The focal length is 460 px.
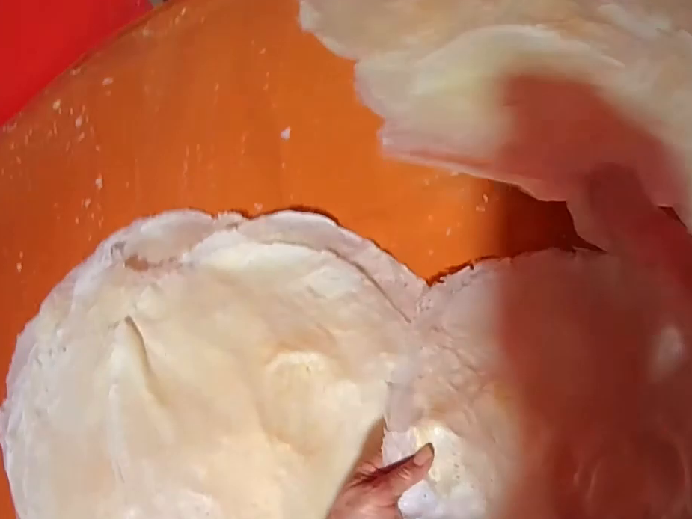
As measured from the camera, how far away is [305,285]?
0.475 meters

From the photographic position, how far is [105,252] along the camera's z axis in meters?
0.530

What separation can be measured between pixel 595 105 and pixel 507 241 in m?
0.229

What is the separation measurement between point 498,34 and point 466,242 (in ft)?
1.109

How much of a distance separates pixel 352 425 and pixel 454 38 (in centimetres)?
53.6

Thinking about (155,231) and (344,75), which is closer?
(155,231)

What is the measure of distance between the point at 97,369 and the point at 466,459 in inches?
15.90

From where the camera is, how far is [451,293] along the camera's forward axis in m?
0.438

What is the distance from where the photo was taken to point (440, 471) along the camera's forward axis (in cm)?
32.2

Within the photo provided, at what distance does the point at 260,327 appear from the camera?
1.492 feet

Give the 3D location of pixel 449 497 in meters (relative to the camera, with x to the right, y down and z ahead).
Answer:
(0.076, 0.179, 0.307)

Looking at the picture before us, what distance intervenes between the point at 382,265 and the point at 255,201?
183 mm

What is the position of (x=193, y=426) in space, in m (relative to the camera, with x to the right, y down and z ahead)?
(-0.154, 0.160, 0.415)

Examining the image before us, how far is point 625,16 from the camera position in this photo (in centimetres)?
59.7

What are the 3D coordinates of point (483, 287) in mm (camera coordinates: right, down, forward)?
(136, 27, 442)

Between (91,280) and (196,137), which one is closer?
(91,280)

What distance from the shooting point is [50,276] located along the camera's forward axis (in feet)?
2.068

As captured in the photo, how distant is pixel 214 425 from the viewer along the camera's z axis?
41.4 cm

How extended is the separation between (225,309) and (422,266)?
0.702ft

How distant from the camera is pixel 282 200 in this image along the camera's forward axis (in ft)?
1.804

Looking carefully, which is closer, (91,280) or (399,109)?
(91,280)
